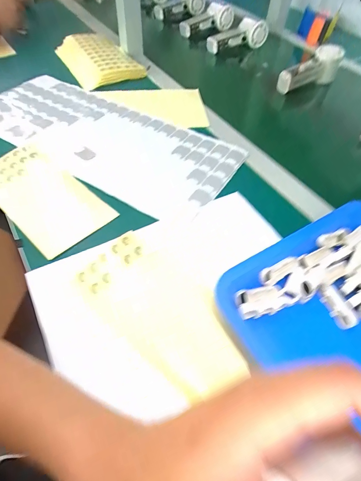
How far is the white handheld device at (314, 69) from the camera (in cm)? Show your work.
Edge pixels: (280, 93), (344, 50)
True size ≈ 16.3 cm
Apparent size = sqrt((344 - 280)^2 + (93 - 50)^2) = 77 px
Focal length ≈ 300 px
Depth = focal length * true size / apparent size = 300 * 16.3 / 77 = 63.5 cm
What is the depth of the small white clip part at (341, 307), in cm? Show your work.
Edge pixels: (322, 285), (353, 327)
True size ≈ 5.5 cm
Apparent size = sqrt((353 - 322)^2 + (327 - 285)^2) = 52 px
Depth = focal length * true size / apparent size = 300 * 5.5 / 52 = 31.7 cm
